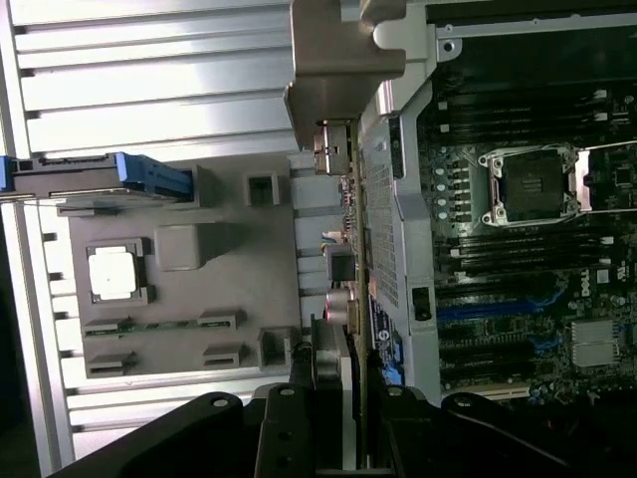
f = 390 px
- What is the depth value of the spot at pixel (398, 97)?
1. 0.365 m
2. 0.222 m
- 2.
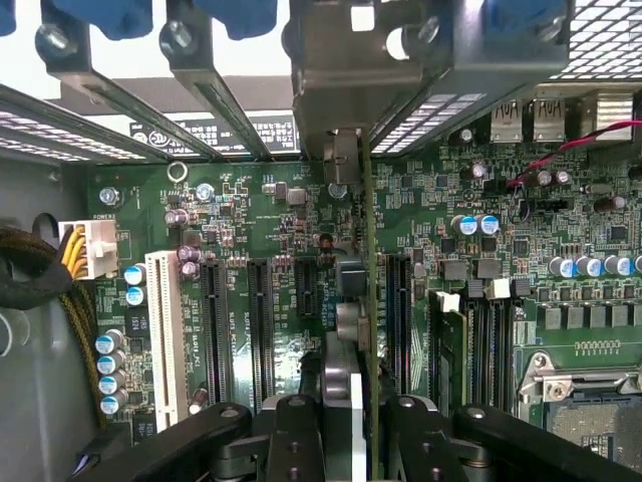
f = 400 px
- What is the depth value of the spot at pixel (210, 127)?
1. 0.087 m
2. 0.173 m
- 2.
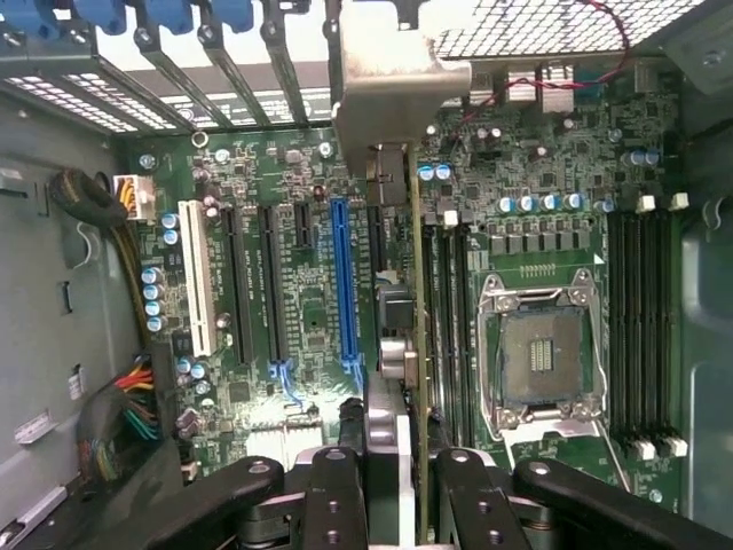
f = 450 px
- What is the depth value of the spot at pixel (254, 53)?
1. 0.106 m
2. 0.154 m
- 2.
